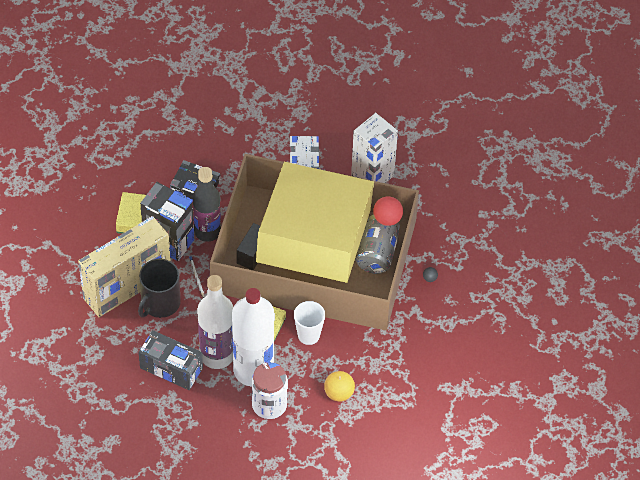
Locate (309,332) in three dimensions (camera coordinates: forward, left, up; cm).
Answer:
(492.8, 2.3, -20.0)

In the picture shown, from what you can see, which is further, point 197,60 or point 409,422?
point 197,60

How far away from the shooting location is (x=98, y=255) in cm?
491.4

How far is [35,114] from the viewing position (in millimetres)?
5308

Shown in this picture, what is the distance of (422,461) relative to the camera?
4838 millimetres

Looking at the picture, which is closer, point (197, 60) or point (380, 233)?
point (380, 233)

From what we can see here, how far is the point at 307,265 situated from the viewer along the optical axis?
495.8cm

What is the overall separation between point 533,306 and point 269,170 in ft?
2.184

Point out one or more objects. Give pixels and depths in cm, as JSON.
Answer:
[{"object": "box", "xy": [314, 222], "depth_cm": 495.3}]

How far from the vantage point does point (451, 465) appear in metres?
4.834

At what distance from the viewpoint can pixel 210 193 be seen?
499.2 cm

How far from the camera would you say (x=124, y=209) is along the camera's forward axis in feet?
16.821

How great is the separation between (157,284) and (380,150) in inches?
22.76

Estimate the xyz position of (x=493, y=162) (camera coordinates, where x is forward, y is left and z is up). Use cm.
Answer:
(526.0, -40.0, 17.9)

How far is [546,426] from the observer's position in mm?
4890

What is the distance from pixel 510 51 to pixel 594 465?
1.109 metres

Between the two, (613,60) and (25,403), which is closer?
(25,403)

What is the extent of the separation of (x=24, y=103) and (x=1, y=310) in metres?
0.564
